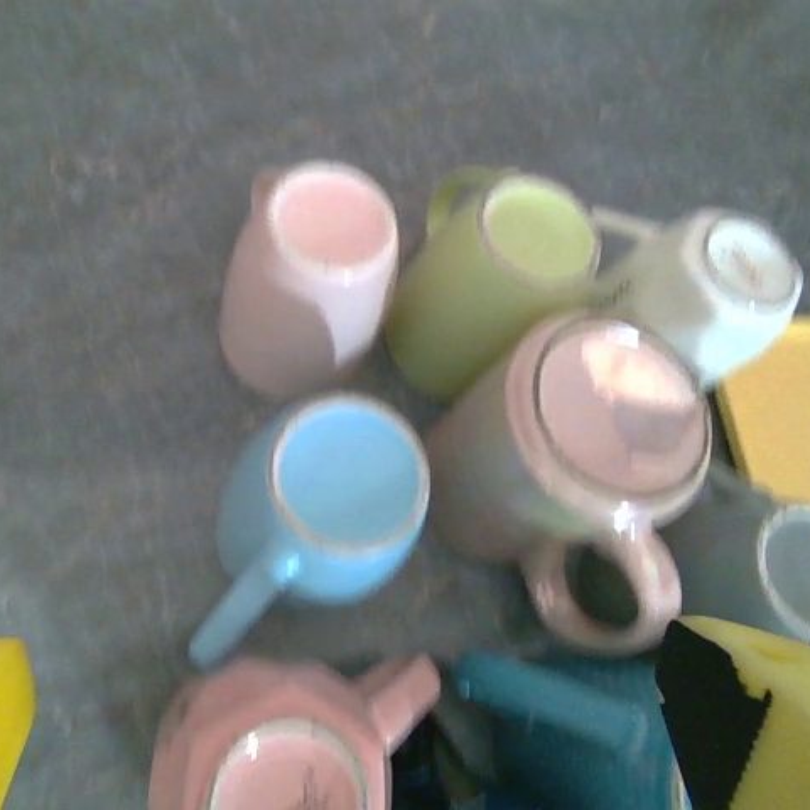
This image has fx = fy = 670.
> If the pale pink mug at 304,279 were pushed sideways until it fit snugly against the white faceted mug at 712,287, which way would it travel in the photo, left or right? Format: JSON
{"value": "right"}
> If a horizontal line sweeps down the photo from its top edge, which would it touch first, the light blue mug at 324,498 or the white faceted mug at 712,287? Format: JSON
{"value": "the white faceted mug"}
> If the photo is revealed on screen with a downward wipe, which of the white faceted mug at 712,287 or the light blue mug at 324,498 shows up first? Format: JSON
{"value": "the white faceted mug"}
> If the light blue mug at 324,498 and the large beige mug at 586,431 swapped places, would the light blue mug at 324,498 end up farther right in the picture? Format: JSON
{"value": "yes"}
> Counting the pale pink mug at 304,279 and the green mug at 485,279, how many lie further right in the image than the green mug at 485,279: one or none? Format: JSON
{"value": "none"}
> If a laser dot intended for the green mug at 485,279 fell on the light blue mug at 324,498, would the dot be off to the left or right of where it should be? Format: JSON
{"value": "left"}
